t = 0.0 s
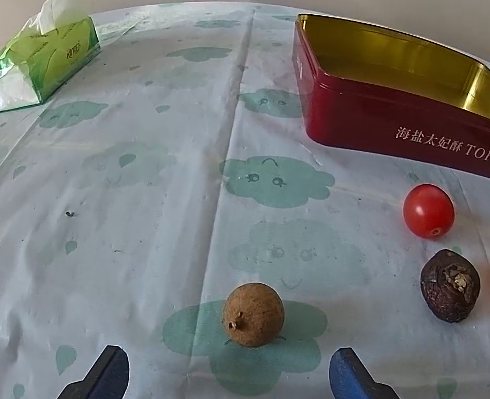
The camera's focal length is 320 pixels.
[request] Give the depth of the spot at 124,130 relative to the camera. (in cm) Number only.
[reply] 22.8
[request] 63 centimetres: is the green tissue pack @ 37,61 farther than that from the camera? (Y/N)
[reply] N
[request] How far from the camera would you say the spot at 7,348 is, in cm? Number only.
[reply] 11.4
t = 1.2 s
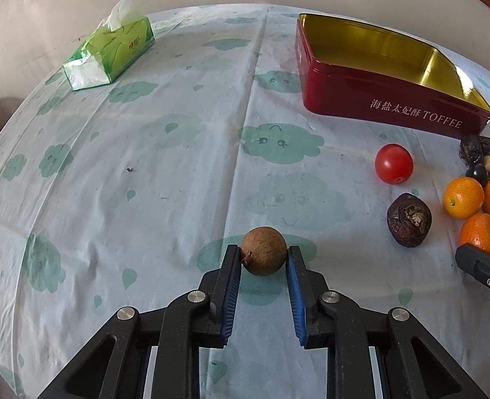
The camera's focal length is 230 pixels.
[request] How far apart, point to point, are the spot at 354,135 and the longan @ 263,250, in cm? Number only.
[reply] 13.4
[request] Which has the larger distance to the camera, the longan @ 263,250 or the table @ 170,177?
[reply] table
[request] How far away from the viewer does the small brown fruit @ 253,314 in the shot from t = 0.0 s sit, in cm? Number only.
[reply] 11.3
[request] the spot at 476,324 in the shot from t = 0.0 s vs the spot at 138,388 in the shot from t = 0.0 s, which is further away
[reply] spot at 476,324 in the shot from t = 0.0 s
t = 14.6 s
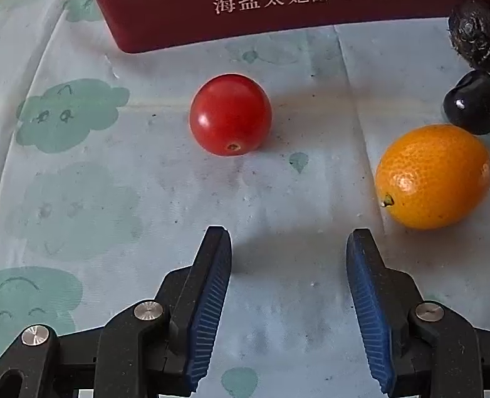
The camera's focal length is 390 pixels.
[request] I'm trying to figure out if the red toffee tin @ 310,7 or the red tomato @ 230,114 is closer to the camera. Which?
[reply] red tomato
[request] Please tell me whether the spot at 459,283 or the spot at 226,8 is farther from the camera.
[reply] spot at 226,8
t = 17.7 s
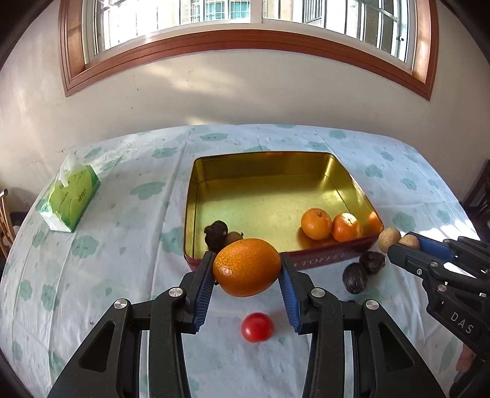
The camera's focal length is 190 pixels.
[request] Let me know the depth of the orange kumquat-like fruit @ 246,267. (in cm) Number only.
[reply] 9.5
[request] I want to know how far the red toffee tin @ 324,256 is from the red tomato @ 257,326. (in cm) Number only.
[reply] 10.1
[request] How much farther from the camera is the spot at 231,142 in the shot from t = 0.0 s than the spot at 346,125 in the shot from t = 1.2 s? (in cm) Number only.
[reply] 2.8
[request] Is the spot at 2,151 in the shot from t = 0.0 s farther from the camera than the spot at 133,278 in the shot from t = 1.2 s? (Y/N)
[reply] Y
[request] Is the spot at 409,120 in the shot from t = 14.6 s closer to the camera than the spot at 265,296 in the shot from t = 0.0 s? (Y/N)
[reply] N
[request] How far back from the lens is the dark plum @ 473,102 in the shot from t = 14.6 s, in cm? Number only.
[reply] 12.6
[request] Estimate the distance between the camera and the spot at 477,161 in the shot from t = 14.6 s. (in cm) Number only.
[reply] 10.7
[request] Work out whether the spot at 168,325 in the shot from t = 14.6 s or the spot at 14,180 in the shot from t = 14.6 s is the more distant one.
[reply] spot at 14,180 in the shot from t = 14.6 s
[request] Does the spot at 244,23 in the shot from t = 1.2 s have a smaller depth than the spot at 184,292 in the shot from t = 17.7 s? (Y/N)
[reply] N
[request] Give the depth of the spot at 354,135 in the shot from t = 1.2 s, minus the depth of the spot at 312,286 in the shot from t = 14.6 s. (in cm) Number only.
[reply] 5.4
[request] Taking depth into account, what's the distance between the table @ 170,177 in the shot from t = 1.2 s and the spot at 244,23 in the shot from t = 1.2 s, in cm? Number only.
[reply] 34.8
